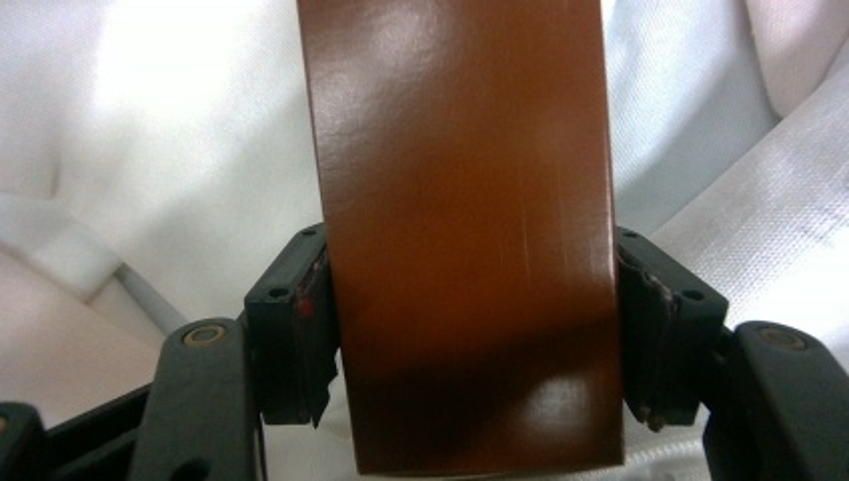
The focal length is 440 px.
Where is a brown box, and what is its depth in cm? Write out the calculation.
Position in the image: (461, 229)
Edge pixels: (329, 242), (611, 225)
Size in the image = sqrt((611 - 329)**2 + (242 - 225)**2) = 283 px
Actual size ~ 4.6 cm
Distance = focal length * actual size / size in the image = 440 * 4.6 / 283 = 7.2 cm
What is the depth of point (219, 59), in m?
0.132
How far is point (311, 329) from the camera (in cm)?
7.4
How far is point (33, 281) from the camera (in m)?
0.136
